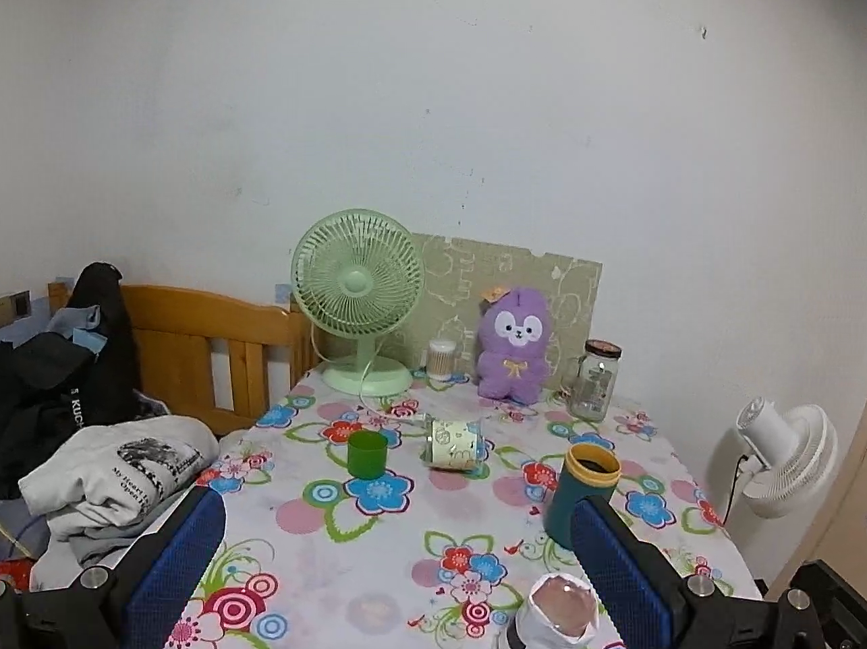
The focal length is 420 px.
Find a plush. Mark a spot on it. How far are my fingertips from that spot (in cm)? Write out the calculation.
Where the fingertips would meet: pixel (393, 480), depth ≈ 13.1 cm
Plush: pixel (515, 325), depth ≈ 75.8 cm
Forward = object depth − fingertip depth = 75.8 − 13.1 = 62.7 cm
Right of the fingertips ≈ 22.9 cm
Down from the fingertips ≈ -12.2 cm
Distance = √(forward² + right² + down²) = √(62.7² + 22.9² + (-12.2)²) = 67.9 cm
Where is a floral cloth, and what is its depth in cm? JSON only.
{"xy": [350, 608], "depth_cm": 32.5}
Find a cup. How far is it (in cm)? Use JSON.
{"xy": [601, 478], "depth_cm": 36.6}
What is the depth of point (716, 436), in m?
0.81
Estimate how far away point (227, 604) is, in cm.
30.8
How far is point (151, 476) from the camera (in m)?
0.57
